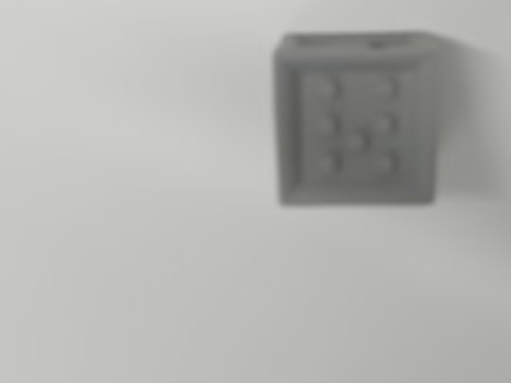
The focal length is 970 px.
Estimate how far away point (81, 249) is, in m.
0.393
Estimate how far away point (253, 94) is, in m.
0.375
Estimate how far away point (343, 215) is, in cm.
38.9
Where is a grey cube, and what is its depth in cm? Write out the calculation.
Position in the image: (355, 92)
Endpoints: (276, 118), (437, 118)
Span in the image = 437 - 276 = 161 px
True span ≈ 5.4 cm
Depth = focal length · true span / span in the image = 970 · 5.4 / 161 = 32.5 cm
